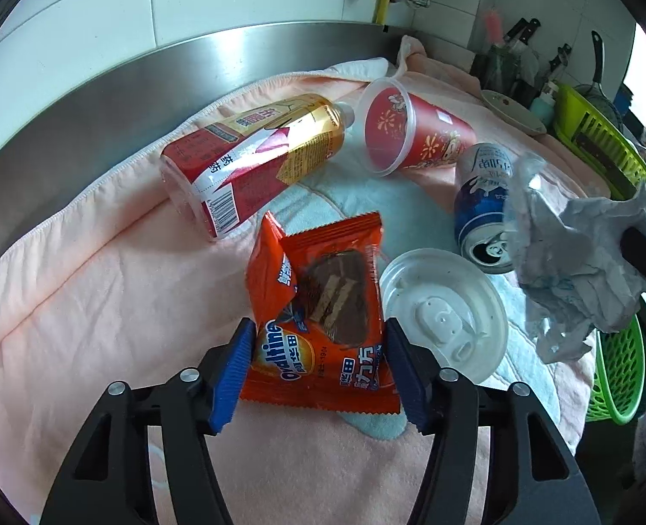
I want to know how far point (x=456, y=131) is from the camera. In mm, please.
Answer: 201 mm
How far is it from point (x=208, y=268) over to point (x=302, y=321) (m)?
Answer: 0.083 m
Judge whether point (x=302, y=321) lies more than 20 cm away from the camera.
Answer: No
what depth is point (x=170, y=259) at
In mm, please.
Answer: 162 mm
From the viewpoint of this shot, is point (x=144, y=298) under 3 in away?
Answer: No
